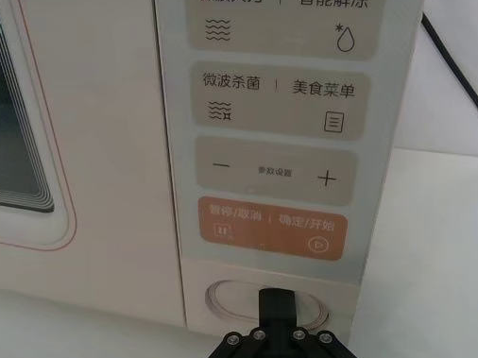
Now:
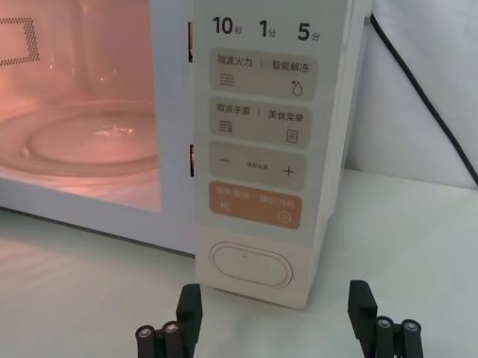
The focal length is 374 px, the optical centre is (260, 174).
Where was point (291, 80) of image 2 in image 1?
[335, 24]
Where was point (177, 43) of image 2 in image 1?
out of view
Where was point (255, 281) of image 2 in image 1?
hidden
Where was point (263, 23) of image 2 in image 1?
out of view
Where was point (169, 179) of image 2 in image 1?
[135, 195]
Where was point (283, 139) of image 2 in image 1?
[319, 127]
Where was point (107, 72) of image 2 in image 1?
hidden
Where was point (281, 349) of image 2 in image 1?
out of view
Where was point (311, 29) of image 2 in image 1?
out of view
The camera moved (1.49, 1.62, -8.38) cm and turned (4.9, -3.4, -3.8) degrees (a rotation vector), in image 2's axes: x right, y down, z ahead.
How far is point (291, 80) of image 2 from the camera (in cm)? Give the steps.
Match in image 1: (335, 24)
Lens distortion: small
With the camera's turn undone = (335, 24) rotated by (-4.9, 3.4, 3.8) degrees = (364, 64)
Disparity in x = 364 - 291 = 73 px
Pixels from centre = 364 - 260 = 104 px
Depth = (focal length * move right - pixels from centre * move ahead) / disparity = (374 * 1.49 - 104 * (-8.38)) / 73 = (557.26 - (-871.52)) / 73 = 1428.78 / 73 = 19.6 cm
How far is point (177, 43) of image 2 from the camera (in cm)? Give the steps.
Match in image 1: out of view, so can't triangulate
Depth by eye ≈ 20.5 cm
